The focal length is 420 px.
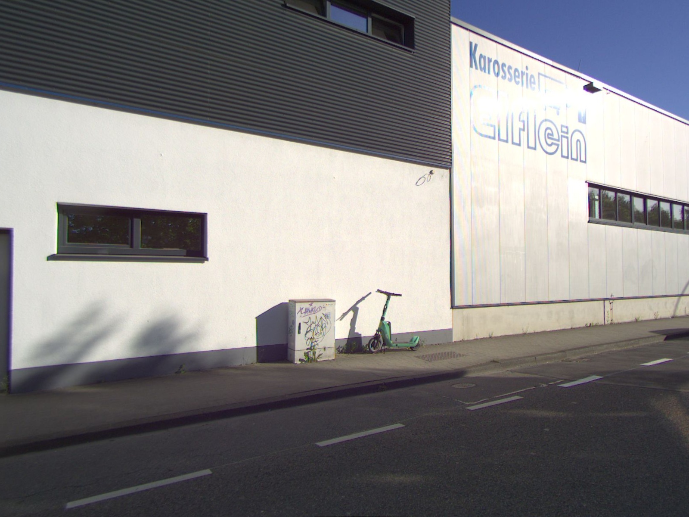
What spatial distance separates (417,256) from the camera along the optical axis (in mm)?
9285

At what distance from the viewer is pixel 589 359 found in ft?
25.2

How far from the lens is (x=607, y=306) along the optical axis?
13233mm

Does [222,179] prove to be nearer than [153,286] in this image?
No

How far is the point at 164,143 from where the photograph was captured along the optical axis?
675 centimetres

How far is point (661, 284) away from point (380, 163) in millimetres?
12844

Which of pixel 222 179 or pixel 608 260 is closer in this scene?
pixel 222 179

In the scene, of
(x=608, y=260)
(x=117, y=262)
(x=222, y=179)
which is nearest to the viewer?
(x=117, y=262)

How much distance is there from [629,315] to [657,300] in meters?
2.10

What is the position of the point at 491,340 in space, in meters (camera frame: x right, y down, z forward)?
(3.35, 1.79, 9.55)

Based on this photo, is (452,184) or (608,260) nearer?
(452,184)

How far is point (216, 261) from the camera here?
7.10 m

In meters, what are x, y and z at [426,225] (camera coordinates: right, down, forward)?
(1.85, -0.72, 9.46)

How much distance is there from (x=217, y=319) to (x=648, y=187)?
50.5 feet

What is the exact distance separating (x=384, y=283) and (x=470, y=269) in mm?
2576

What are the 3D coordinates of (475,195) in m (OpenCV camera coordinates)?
(3.21, -1.49, 10.26)

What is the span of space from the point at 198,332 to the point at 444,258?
5504 mm

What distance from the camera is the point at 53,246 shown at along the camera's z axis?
6120 millimetres

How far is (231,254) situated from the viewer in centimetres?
720

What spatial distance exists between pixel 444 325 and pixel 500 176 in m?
4.04

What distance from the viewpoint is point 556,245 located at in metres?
11.8

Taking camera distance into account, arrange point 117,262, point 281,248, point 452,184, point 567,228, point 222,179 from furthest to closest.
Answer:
point 567,228 > point 452,184 > point 281,248 > point 222,179 > point 117,262

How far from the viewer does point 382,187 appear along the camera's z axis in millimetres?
8850
